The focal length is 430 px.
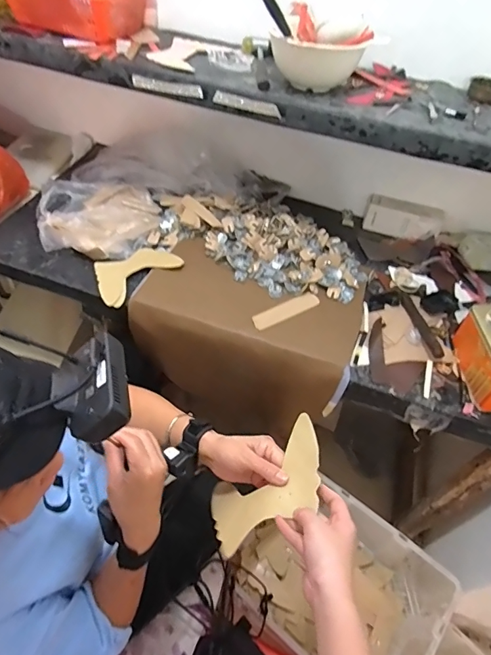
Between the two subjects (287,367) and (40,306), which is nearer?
(287,367)

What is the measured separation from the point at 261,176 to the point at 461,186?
1.873 ft

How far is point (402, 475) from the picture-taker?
1.473m

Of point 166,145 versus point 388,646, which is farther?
point 166,145

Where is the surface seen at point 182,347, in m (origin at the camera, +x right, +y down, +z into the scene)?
(-0.156, 0.050, 1.059)

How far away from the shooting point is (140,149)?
1.266 meters

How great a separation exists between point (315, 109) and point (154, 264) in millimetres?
503

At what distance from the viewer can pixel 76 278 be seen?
1.010 meters

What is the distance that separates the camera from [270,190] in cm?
127.6

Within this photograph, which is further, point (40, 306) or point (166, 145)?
point (40, 306)

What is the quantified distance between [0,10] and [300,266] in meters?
0.972

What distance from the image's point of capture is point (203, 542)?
0.797m

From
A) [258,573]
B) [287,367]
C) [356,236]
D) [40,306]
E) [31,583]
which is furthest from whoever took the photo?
[40,306]

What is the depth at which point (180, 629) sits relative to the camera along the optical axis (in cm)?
80.5

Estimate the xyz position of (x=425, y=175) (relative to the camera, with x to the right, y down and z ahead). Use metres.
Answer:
(0.503, -0.426, 1.195)

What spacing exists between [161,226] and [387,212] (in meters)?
0.632

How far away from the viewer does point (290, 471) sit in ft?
1.844

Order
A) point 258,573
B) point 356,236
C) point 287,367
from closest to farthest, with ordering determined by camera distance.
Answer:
1. point 287,367
2. point 258,573
3. point 356,236

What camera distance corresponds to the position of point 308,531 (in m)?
0.471

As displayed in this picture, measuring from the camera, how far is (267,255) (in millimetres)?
1086

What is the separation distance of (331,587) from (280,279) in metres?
0.729

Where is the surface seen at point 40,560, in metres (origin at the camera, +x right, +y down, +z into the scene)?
(-0.257, 0.292, 0.535)

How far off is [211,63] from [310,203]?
20.86 inches
